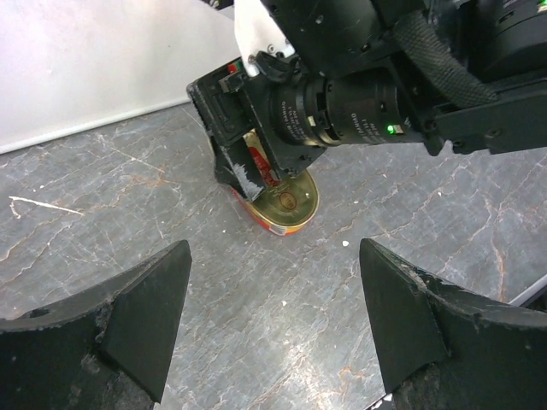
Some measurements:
Report the depth value at the surface at 52,120. Use cm.
Answer: 32.0 centimetres.
whats closer to the camera the surface at 104,217 or the surface at 58,365
Answer: The surface at 58,365.
How much distance separates the camera from the surface at 307,199 in cm?
Answer: 34.9 centimetres.
From the camera, how far is the surface at 26,286 in cm?
Answer: 29.3 centimetres.
which of the surface at 197,154 and the surface at 249,161 does the camera see from farther away
Answer: The surface at 197,154.
